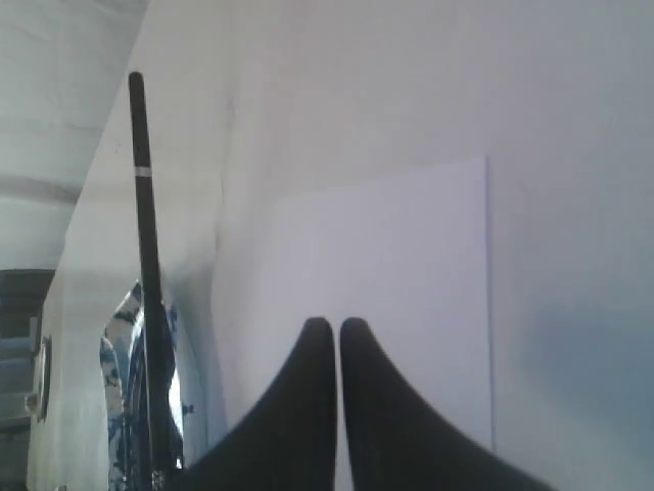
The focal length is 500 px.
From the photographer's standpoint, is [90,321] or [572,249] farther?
[90,321]

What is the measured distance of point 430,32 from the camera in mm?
157

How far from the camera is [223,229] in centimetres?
30.4

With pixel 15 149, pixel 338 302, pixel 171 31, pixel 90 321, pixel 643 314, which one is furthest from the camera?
pixel 15 149

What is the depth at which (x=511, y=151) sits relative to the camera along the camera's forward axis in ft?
0.426

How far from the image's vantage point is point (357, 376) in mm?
88

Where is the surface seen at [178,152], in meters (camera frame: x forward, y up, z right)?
(0.398, 0.056, -0.116)

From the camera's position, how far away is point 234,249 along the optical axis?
286 millimetres

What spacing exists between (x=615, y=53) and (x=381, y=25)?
0.293ft

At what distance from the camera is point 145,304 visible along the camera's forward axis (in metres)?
0.269

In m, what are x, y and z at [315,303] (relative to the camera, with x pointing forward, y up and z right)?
(0.210, -0.033, -0.004)

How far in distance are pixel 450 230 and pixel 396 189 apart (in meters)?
0.029

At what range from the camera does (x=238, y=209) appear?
284mm

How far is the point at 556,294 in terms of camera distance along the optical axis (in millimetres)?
115

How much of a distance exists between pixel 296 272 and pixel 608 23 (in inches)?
5.91

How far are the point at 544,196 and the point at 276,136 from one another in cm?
15.1

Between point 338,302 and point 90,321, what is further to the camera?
point 90,321

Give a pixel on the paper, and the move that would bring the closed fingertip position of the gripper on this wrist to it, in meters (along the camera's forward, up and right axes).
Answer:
(409, 257), offset (0.040, 0.023, 0.025)
